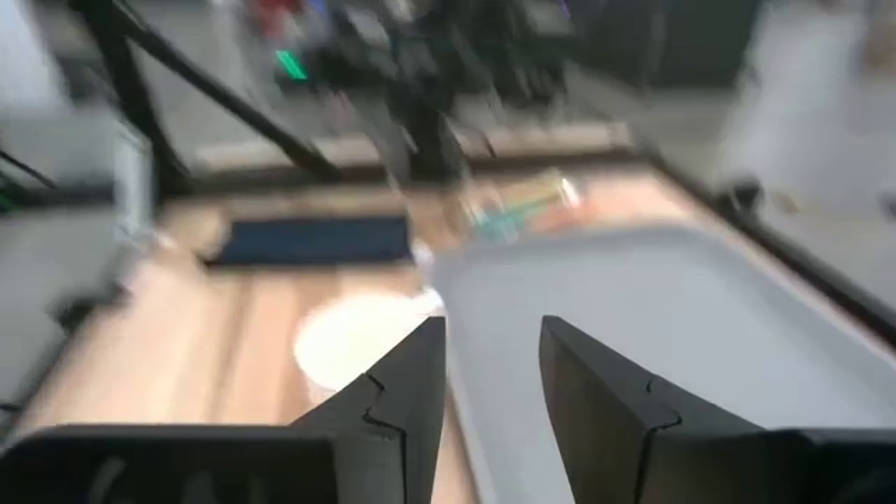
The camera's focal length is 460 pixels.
What is the remaining forward travel for the fingers to reach the tray at [679, 300]? In centimetres, please.
31.4 centimetres
How far do I shift left or right to line up with the tray at [679, 300]? In centimetres, please.
Right: 22.0 centimetres
